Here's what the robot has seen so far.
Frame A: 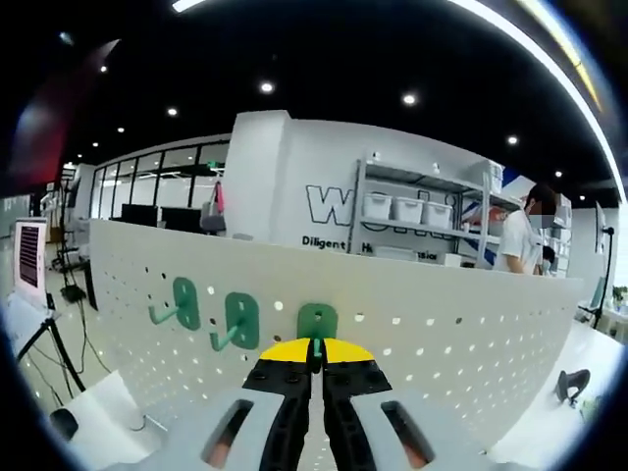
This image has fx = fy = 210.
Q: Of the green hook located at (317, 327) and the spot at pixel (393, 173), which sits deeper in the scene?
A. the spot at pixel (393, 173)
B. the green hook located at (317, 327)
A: A
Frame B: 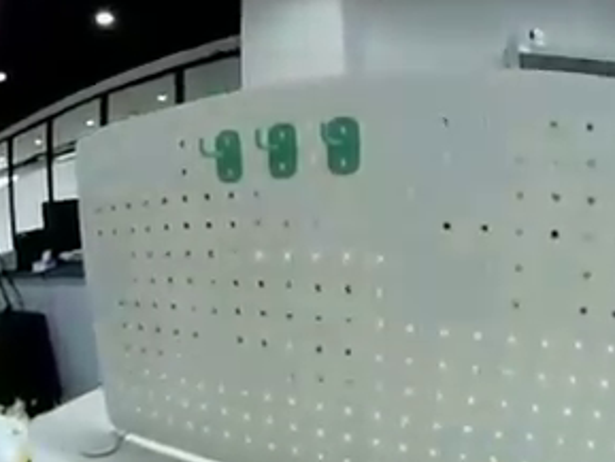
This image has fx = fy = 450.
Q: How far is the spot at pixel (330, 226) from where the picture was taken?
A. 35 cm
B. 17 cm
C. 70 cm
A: A
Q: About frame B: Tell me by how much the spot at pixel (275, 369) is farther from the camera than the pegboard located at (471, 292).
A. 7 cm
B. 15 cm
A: A
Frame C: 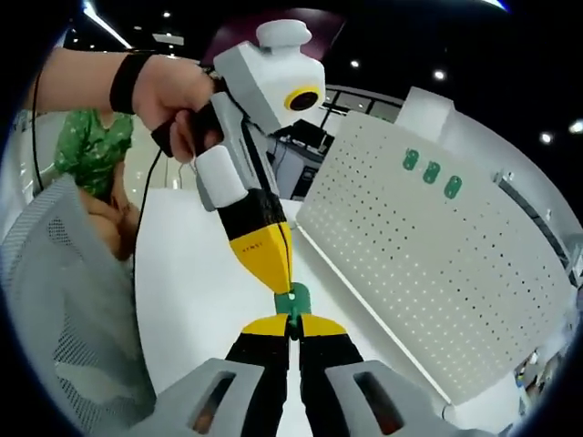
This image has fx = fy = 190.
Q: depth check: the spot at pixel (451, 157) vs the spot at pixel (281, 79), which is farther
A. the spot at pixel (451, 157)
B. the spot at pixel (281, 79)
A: A
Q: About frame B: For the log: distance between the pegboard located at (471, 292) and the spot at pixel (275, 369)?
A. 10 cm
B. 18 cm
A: B
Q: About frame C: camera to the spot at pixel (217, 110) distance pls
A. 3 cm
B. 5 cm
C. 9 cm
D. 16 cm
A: C
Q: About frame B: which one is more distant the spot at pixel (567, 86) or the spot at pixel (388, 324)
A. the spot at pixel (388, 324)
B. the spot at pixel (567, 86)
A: A
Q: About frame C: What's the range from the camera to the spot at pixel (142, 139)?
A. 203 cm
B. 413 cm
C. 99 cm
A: A
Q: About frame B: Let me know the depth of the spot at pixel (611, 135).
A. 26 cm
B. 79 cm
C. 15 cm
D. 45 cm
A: A
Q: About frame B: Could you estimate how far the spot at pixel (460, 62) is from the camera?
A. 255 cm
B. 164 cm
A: A
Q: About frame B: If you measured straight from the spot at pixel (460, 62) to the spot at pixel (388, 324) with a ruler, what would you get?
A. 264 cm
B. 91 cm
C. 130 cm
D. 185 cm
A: A
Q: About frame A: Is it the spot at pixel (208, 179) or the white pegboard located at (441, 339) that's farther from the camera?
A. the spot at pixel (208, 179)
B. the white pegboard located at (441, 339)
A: A
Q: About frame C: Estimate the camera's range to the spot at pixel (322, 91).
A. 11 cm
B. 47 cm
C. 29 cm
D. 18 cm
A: A
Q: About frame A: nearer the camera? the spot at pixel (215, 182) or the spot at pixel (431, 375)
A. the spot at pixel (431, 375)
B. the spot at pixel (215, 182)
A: A
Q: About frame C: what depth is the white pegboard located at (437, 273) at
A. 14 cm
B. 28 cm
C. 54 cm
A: B
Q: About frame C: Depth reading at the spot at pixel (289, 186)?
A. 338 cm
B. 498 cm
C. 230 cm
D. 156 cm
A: C
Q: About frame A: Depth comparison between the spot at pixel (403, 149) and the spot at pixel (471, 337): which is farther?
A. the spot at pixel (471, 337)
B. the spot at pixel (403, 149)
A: B
